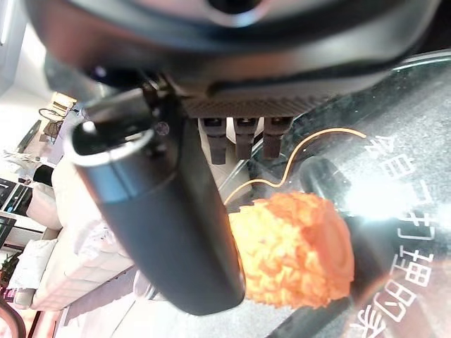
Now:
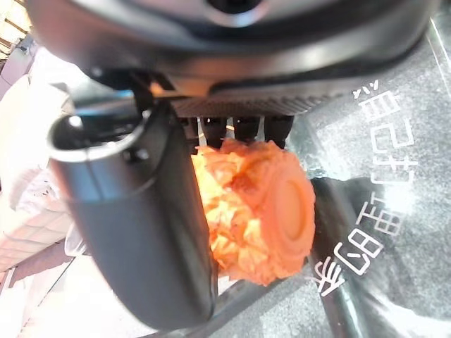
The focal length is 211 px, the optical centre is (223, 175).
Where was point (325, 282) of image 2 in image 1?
[369, 329]
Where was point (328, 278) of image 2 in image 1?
[370, 325]
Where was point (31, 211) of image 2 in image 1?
[92, 254]
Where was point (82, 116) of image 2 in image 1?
on the gripper
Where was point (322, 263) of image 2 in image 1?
[364, 310]
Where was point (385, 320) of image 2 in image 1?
out of view
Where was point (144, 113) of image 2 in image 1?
on the gripper
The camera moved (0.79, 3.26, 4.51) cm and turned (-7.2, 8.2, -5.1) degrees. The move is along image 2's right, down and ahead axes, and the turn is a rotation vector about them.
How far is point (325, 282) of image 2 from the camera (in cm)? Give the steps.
In image 1: (369, 329)
Lens distortion: small
Without the rotation = (369, 329) rotated by (7.2, -8.2, 5.1) degrees = (309, 291)
Shift in x = 309 − 325 = -16 px
Pixels from centre = 309 − 223 = 86 px
Depth = (focal length × move right − pixels from centre × move ahead) / shift = (211 × 0.79 − 86 × 4.51) / (-16) = (166.69 − 387.86) / (-16) = -221.17 / (-16) = 13.8 cm
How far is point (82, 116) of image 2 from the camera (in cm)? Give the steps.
In image 1: it moves with the camera, so can't triangulate
Depth ≈ 4.7 cm
